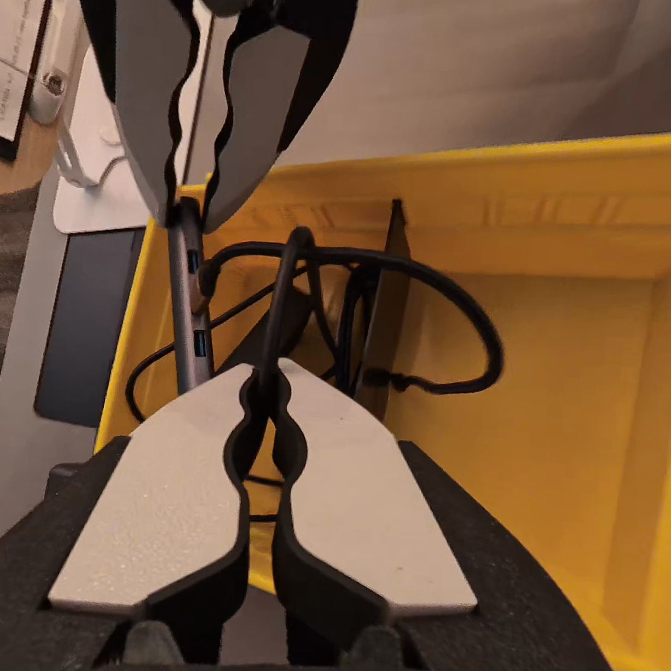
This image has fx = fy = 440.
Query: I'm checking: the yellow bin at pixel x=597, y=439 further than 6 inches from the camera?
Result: yes
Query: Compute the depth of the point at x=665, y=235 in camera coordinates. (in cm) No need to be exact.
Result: It's about 24 centimeters away.
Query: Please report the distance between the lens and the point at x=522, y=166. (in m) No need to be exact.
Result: I'd say 0.22 meters.
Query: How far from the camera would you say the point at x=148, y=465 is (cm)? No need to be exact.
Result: That's 8 centimeters.
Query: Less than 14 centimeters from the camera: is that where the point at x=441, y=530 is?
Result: yes
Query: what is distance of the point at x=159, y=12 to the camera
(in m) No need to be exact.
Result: It's about 0.16 meters away.
